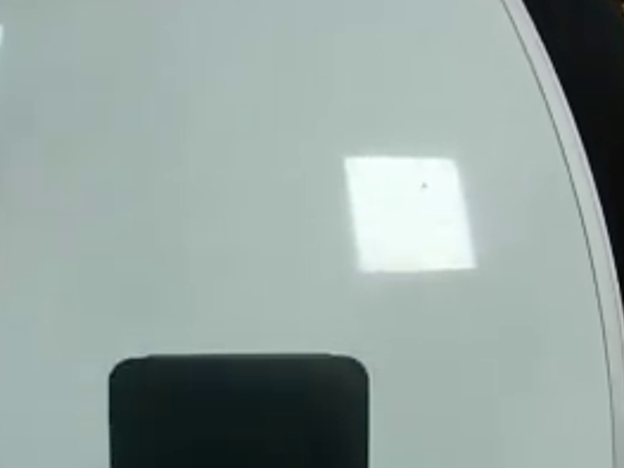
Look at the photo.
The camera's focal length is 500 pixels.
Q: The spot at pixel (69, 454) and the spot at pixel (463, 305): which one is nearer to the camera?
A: the spot at pixel (69, 454)
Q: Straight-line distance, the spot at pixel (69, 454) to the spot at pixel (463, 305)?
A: 186 mm
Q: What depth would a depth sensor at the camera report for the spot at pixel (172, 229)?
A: 215 mm
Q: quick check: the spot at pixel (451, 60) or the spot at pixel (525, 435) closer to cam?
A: the spot at pixel (525, 435)
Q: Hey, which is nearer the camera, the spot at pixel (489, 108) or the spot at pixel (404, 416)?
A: the spot at pixel (404, 416)
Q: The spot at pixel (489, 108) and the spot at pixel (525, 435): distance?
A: 170 mm
